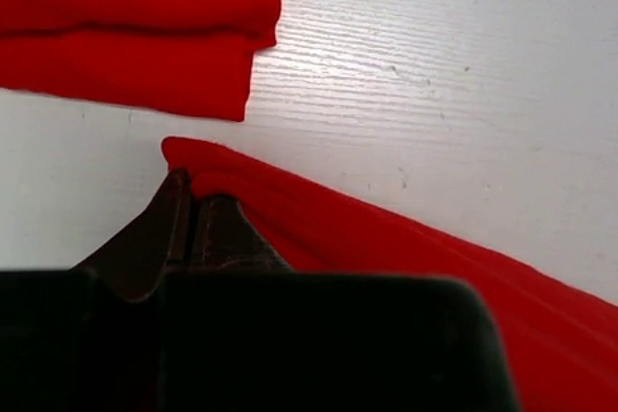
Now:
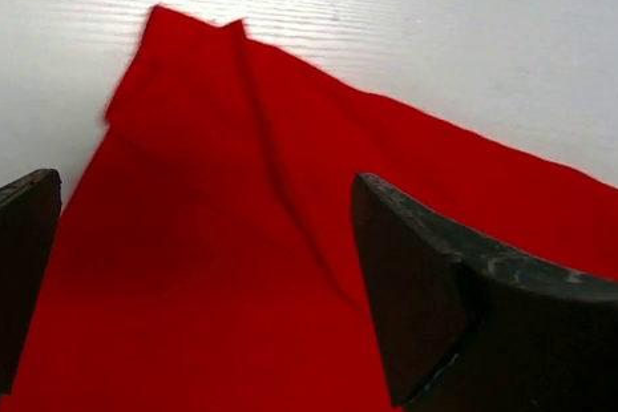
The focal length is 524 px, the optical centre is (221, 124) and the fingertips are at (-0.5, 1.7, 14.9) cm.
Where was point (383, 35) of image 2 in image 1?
[459, 201]
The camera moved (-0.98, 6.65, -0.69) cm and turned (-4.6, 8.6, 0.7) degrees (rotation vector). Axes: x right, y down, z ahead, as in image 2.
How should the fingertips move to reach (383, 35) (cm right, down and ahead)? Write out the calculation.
Same point in image 1: (459, 201)
Lens distortion: small
Without the rotation = (459, 201) rotated by (4.6, -8.6, -0.7) degrees = (369, 153)
Parallax in y = 153 − 35 = 118 px
Pixels from centre = 153 − 124 = 29 px
Depth = (focal length × move down − pixels from centre × move ahead) / parallax = (524 × 6.65 − 29 × (-0.69)) / 118 = (3484.6 − (-20.01)) / 118 = 3504.61 / 118 = 29.7 cm
Right of the camera = (x − centre x) × depth / focal length = (383 − 221) × 29.7 / 524 = 9.2 cm
Down from the camera = (y − centre y) × depth / focal length = (35 − 124) × 29.7 / 524 = -5.0 cm
From the fingertips = (right, down, depth) − fingertips = (9.2, -5.0, 29.7) − (-0.5, 1.7, 14.9) = (9.7, -6.7, 14.8) cm
Would closing now pinch that exact spot? no
